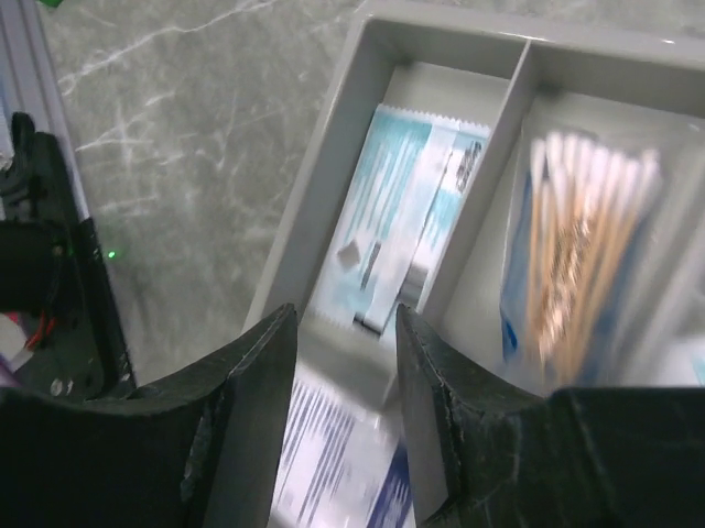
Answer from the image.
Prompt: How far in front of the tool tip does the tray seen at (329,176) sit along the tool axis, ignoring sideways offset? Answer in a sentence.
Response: Counting only the direction the gripper points, the tray seen at (329,176) is ahead of the jaw tips by 3.1 inches.

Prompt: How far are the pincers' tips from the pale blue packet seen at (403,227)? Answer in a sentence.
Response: From the fingertips, the distance to the pale blue packet seen at (403,227) comes to 2.4 inches.

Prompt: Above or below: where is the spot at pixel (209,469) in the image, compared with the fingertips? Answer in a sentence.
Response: In the image, the spot at pixel (209,469) is below the fingertips.

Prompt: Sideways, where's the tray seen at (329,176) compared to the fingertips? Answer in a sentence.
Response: The horizontal offset in the image from the tool tip to the tray seen at (329,176) is 0.4 inches left.

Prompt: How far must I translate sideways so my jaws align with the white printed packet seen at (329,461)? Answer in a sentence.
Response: The lateral move that lines the hand up with the white printed packet seen at (329,461) is 0.3 inches left.

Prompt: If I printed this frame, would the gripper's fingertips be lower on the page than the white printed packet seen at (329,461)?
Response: No.

